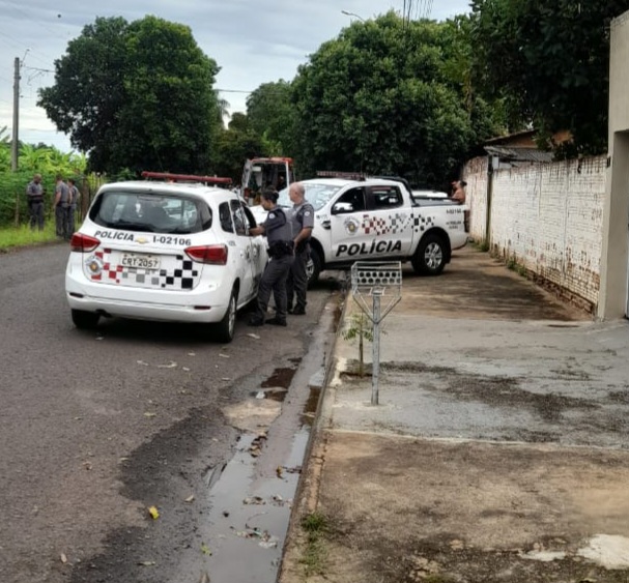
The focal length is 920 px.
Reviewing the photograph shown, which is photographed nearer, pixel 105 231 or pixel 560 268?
pixel 105 231

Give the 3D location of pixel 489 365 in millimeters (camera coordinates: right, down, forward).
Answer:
(1736, 729, 9109)

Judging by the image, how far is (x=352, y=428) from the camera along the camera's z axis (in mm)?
6547

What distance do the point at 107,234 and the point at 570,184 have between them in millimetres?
7895

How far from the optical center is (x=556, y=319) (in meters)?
12.6

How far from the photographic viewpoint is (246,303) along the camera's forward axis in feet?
36.9

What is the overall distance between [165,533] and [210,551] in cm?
31

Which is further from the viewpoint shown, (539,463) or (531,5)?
(531,5)

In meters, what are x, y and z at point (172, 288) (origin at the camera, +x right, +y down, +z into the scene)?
(-1.47, -0.03, 9.52)

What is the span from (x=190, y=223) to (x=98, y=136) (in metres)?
47.6

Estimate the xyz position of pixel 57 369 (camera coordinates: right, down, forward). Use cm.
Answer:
(-232, 70, 830)

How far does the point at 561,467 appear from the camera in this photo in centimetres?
571

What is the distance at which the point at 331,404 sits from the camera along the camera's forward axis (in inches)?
286

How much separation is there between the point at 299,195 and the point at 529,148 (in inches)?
766

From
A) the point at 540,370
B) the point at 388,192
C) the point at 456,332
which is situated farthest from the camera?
the point at 388,192

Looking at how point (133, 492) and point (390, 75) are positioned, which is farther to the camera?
point (390, 75)

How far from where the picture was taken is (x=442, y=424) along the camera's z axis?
22.1ft

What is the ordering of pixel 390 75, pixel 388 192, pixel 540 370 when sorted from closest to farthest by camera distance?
pixel 540 370 < pixel 388 192 < pixel 390 75

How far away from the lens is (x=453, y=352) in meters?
9.79

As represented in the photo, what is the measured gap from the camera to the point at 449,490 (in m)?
5.25

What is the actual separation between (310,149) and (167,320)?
2610cm

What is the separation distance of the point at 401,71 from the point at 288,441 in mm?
28235

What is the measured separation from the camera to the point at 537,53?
13773mm
